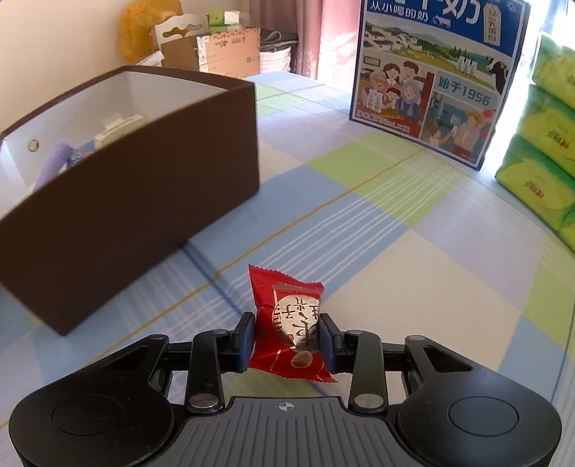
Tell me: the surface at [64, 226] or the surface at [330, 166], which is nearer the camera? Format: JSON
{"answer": "surface at [64, 226]"}
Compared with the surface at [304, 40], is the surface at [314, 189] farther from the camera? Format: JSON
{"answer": false}
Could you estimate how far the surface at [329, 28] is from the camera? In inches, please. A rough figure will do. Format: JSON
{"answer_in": 48}
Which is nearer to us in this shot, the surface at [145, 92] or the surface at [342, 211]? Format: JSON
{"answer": "surface at [342, 211]"}
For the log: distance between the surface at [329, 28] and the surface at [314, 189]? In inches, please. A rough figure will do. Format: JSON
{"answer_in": 56}
